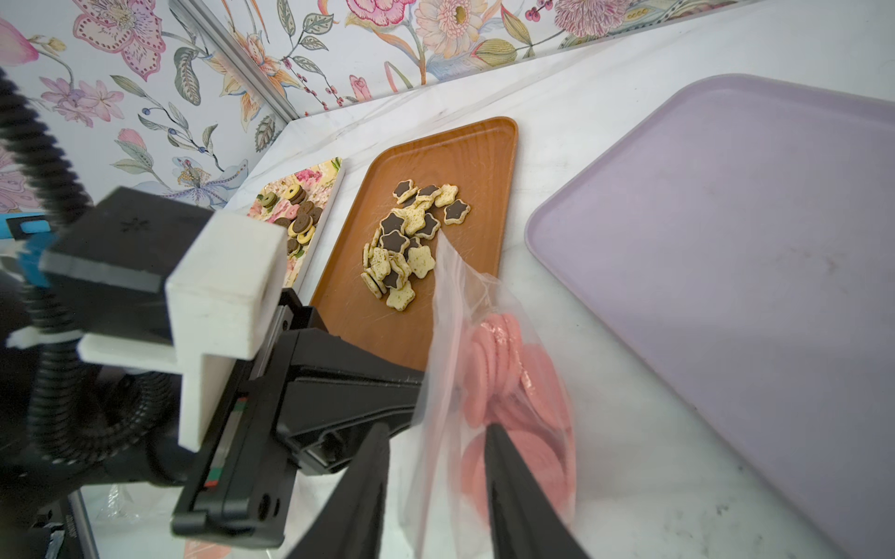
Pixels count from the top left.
**Question:** Are the fingertips left or right of the lilac tray at column 719, row 237 from this viewpoint?
(A) left
(B) right
**Answer:** A

**Question:** quick one: does the brown tray at column 467, row 156 have to move left or right to line up with the gripper?
(A) right
(B) left
**Answer:** B

**Question:** camera-relative depth of the lilac tray at column 719, row 237 versus the brown tray at column 467, row 156: farther or closer?
(A) farther
(B) closer
**Answer:** B

